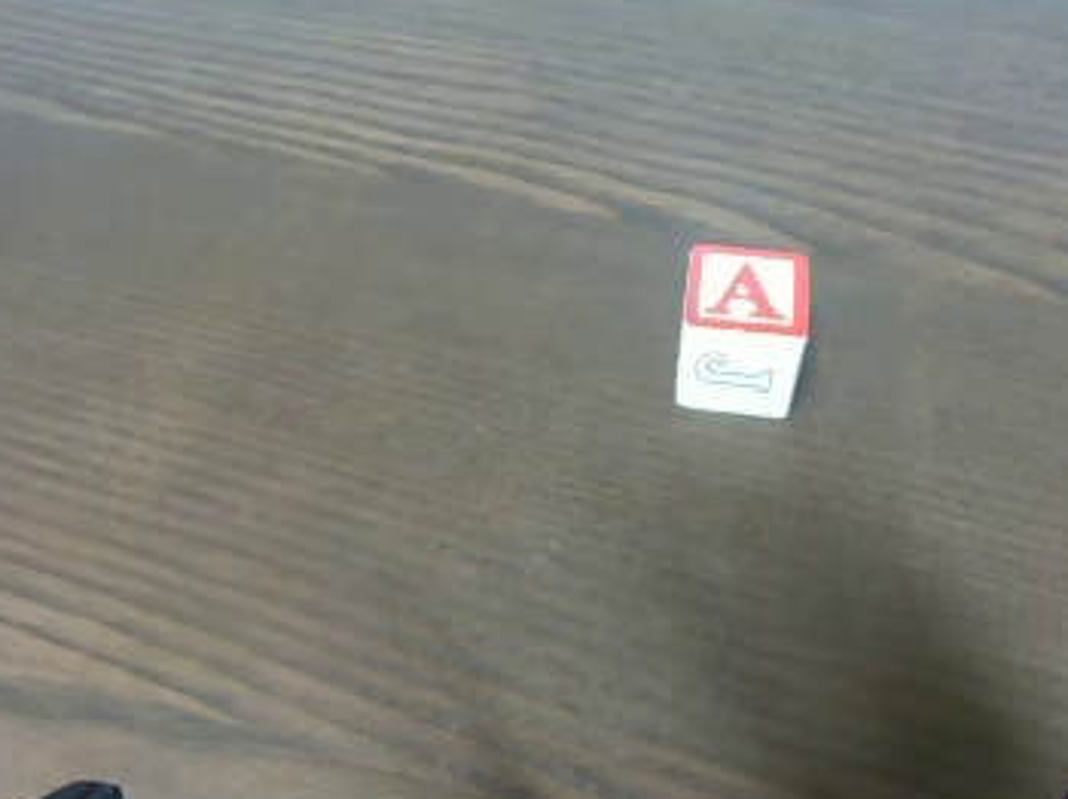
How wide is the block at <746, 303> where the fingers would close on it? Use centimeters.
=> 2.9 cm, roughly.
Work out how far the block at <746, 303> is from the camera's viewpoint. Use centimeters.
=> Maybe 24.0 cm.
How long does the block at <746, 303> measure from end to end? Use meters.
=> Somewhere around 0.042 m.
